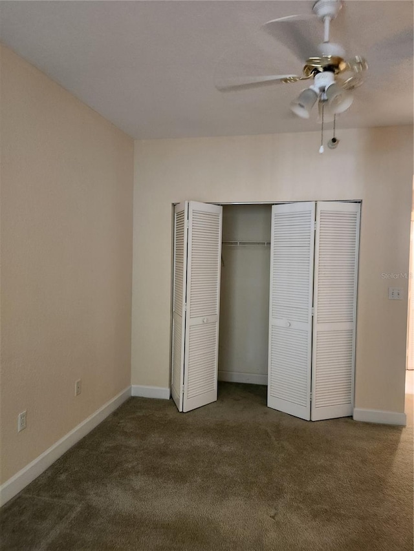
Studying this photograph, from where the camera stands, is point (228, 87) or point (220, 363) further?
point (220, 363)

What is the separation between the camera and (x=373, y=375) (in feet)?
11.3

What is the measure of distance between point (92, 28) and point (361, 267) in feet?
9.05

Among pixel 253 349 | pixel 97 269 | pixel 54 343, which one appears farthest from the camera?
pixel 253 349

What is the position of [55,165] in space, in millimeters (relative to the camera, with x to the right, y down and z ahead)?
(-1049, -769, 2615)

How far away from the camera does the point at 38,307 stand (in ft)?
8.11

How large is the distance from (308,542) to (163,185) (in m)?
3.12

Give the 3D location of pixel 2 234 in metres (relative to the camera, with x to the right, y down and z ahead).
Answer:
(-1.17, -0.24, 2.15)

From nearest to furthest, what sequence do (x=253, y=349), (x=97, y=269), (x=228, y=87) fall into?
(x=228, y=87)
(x=97, y=269)
(x=253, y=349)

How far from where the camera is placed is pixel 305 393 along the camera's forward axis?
345 cm

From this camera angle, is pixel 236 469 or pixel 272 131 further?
pixel 272 131

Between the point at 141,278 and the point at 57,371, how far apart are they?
4.73 feet

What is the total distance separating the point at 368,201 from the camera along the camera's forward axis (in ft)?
11.2

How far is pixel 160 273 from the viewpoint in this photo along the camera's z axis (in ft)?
12.7

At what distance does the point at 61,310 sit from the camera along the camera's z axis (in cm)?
272

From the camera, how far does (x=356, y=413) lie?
3449mm

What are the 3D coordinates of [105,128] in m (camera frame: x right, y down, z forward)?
(-0.88, -1.28, 3.29)

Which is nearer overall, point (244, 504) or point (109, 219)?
point (244, 504)

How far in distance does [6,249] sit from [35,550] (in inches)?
62.3

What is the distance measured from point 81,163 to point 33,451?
2090 mm

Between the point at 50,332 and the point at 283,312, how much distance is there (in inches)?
81.9

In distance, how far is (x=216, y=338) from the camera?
3.82m

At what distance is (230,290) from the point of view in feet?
14.8
